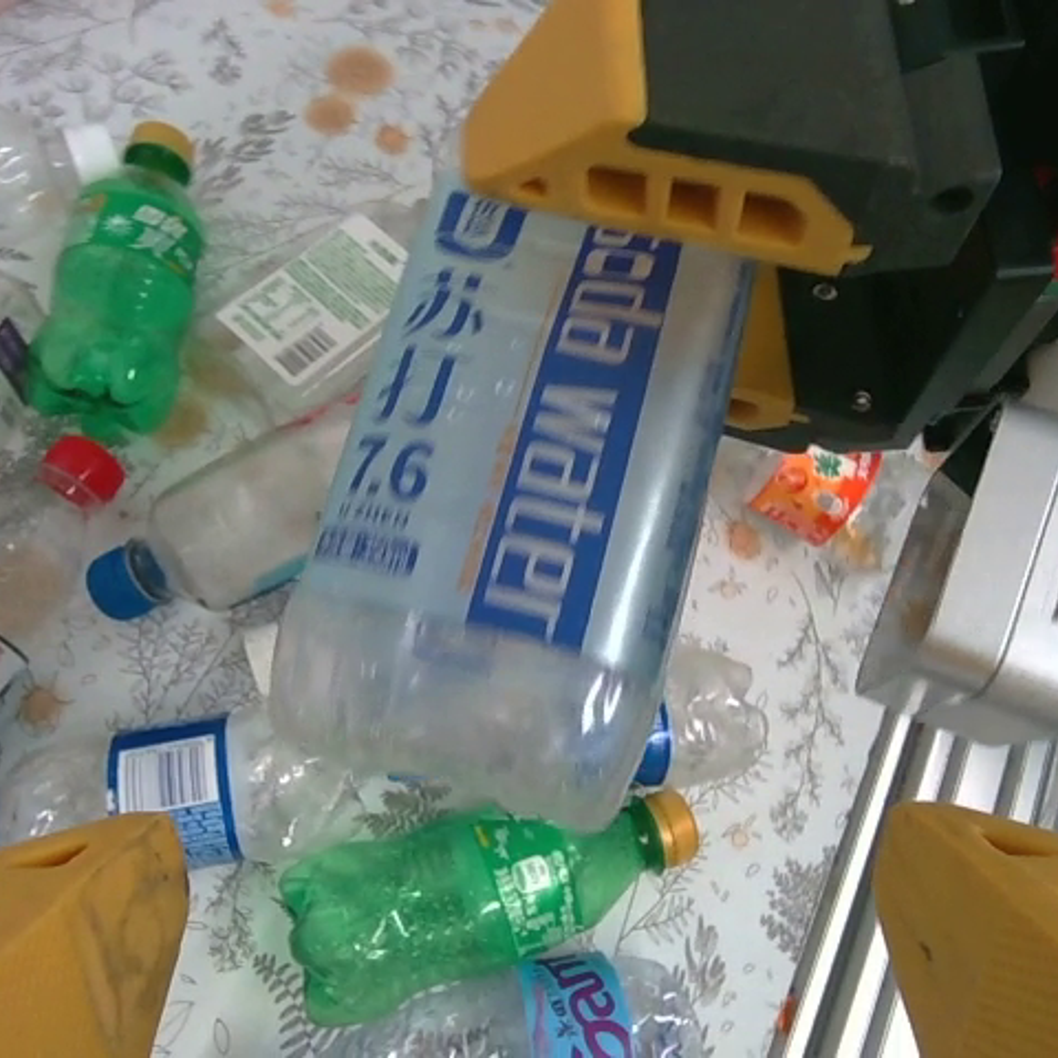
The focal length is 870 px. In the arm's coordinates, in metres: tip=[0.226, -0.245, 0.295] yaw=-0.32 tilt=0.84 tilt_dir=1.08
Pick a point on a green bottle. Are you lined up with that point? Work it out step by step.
Green bottle: at (461, 898)
Where the gripper would land if it went straight down: (411, 871)
Gap right in the image ≈ 0.018 m
Gap up in the image ≈ -0.010 m
Image right, in the arm's axes = (cos(yaw), sin(yaw)) = (cos(-0.32), sin(-0.32)) = (0.949, -0.315)
Image up, in the arm's axes = (-sin(yaw), cos(yaw)) = (0.315, 0.949)
Move = gap right × image right + gap up × image up = 0.018 × (0.949, -0.315) + (-0.010) × (0.315, 0.949) = (0.014, -0.015) m
New position = tip + move = (0.226, -0.245) + (0.014, -0.015) = (0.240, -0.260) m
Distance to move = √(0.014² + (-0.015)²) = 0.021 m
Lined up (within 0.02 m)? 0.021 ≥ 0.02, so no
